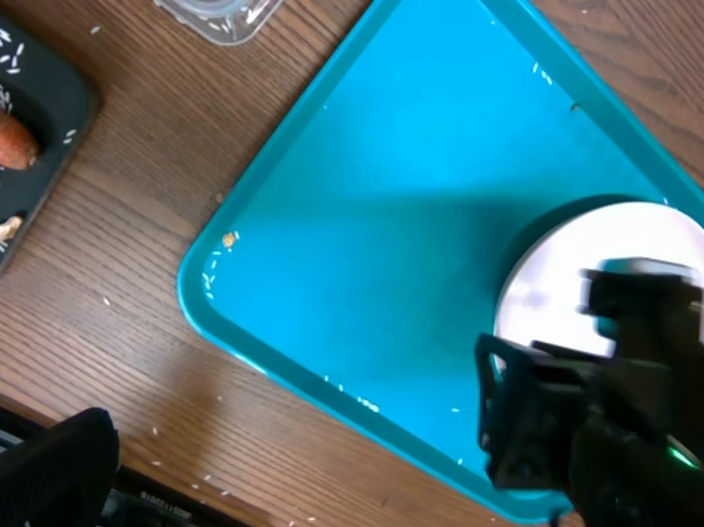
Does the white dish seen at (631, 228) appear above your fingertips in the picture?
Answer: yes
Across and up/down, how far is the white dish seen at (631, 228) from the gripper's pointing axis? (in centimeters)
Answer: right: 21.6 cm, down: 6.1 cm
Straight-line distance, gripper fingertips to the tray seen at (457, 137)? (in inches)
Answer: 10.7 in
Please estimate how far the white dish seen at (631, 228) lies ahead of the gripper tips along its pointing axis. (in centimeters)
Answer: 26.6 cm
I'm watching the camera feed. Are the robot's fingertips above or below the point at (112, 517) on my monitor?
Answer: above
